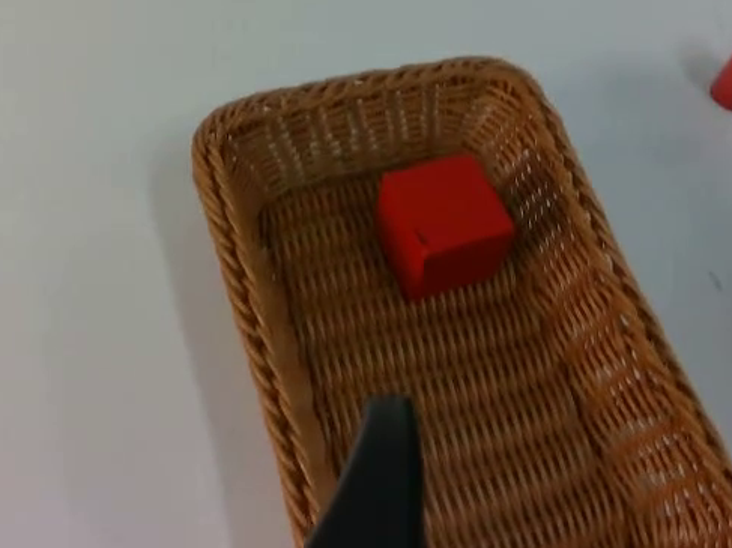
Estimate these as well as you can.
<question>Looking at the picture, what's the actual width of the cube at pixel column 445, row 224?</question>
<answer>I'd estimate 6.5 cm.</answer>
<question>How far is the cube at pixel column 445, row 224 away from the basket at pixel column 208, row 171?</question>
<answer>Estimated: 11.8 cm.</answer>
